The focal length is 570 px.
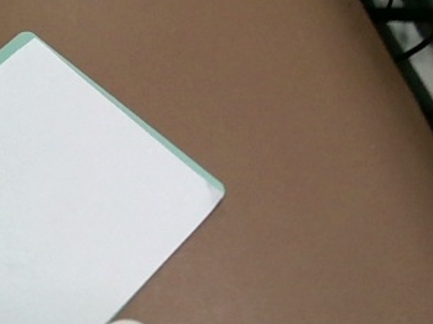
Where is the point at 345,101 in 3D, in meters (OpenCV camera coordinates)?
(0.104, -0.049, 0.471)

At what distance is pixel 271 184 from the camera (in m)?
0.434

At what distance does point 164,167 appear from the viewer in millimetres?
431

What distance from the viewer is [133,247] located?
0.402 meters

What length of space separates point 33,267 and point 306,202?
20.5 cm

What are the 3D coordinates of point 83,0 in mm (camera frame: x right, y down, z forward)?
(-117, -142, 490)

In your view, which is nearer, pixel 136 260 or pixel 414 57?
pixel 136 260

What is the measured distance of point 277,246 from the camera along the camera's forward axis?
0.415 meters

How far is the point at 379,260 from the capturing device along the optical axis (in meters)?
0.418

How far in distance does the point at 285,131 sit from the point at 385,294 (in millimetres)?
141

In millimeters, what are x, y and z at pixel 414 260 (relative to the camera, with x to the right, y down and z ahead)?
(142, 71, 421)

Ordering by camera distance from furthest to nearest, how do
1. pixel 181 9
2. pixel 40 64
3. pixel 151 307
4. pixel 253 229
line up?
pixel 181 9 → pixel 40 64 → pixel 253 229 → pixel 151 307

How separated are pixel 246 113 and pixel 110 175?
4.72 inches

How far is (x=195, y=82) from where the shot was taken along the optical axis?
1.527 ft

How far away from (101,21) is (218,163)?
0.165 m

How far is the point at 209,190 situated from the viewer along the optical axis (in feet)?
1.398

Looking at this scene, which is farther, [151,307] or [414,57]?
[414,57]

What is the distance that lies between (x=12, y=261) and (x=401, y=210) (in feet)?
0.945

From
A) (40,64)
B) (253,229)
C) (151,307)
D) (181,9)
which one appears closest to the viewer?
(151,307)

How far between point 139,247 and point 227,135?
0.113 meters

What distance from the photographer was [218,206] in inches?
16.64

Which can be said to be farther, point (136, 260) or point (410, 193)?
point (410, 193)

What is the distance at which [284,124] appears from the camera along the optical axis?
45.7cm
